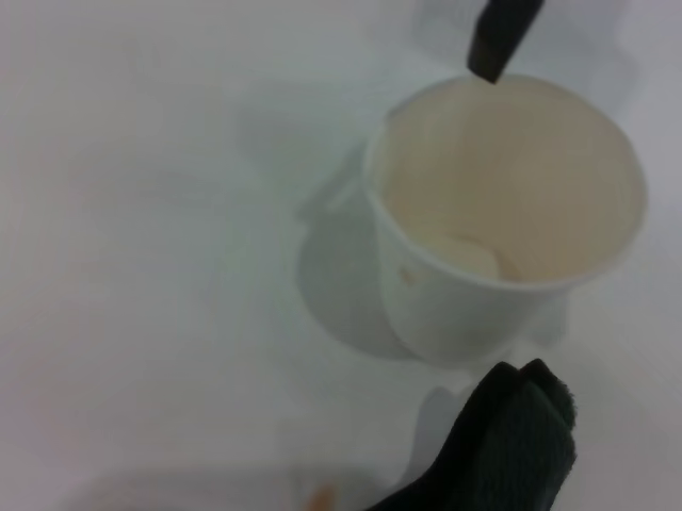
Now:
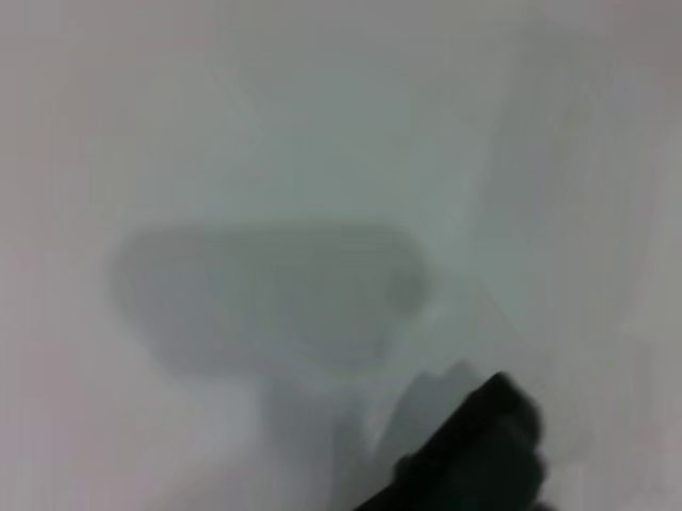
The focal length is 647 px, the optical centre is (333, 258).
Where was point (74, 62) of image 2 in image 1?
out of view
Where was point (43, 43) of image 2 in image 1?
out of view
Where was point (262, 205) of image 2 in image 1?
out of view
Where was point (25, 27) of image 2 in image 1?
out of view
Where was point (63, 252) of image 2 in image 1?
out of view
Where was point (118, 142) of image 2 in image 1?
out of view
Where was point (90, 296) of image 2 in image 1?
out of view
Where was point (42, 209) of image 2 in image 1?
out of view
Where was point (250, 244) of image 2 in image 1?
out of view
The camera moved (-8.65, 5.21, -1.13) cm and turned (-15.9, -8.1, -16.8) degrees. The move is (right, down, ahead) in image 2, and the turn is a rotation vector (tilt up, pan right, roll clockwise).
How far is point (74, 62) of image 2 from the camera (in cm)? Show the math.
In image 1: out of view, so can't triangulate
Depth by eye ≈ 23.9 cm
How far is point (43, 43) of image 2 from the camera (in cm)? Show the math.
In image 1: out of view, so can't triangulate
Depth by eye ≈ 24.0 cm
